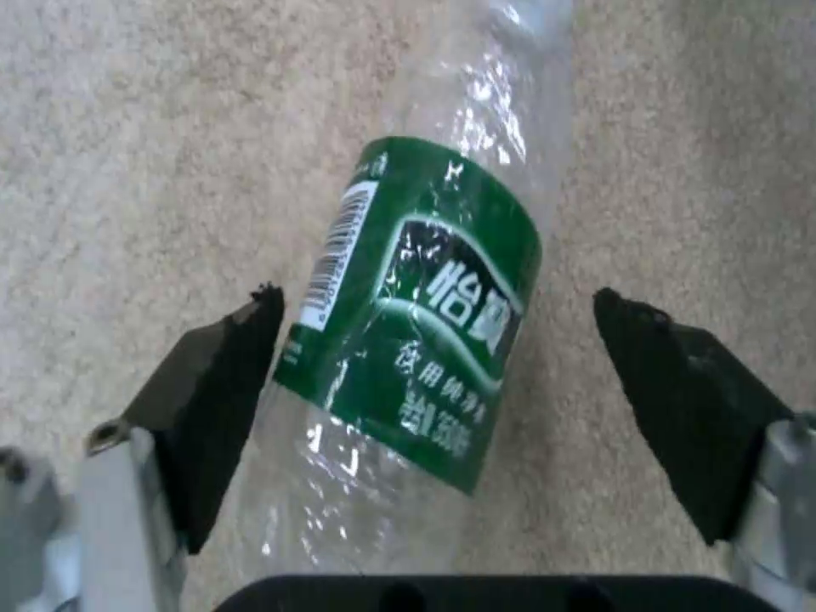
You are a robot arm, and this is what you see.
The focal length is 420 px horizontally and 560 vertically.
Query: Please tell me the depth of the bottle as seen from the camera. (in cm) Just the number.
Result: 8.6
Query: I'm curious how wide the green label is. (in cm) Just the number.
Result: 5.1
